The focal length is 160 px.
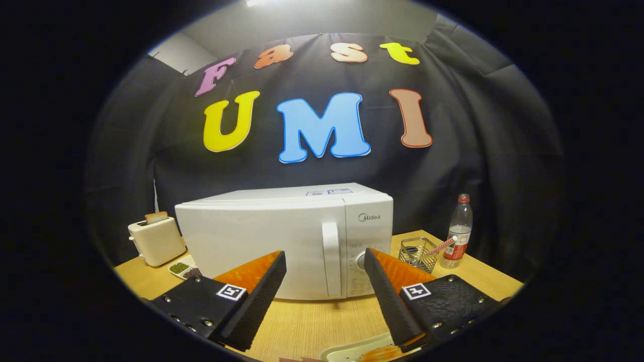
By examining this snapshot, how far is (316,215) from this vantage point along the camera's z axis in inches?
8.41

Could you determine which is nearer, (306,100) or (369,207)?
(369,207)

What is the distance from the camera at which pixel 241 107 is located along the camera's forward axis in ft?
1.90

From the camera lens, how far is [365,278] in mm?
231

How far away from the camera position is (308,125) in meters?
0.57

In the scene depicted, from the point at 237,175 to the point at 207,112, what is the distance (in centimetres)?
44.8

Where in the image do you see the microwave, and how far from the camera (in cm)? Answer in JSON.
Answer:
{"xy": [284, 241], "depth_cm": 21.7}

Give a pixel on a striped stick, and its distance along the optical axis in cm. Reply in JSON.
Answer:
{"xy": [443, 245], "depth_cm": 23.8}

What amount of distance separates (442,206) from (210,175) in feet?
3.21

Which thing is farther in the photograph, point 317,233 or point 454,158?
point 454,158

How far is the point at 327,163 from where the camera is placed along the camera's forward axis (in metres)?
0.57

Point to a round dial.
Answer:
(360,261)

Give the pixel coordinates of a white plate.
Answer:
(352, 352)

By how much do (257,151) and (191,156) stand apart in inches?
15.15

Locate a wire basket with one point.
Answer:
(417, 254)

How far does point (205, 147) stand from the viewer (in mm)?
584

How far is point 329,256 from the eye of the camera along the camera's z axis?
20.0 centimetres

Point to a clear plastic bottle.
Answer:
[459, 233]

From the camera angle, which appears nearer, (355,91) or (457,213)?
(457,213)

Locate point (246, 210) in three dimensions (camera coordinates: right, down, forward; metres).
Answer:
(-0.112, 0.038, 0.211)

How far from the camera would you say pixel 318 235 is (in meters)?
0.22

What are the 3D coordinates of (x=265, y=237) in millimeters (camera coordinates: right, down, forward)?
(-87, 82, 215)

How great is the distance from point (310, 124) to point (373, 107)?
256 mm
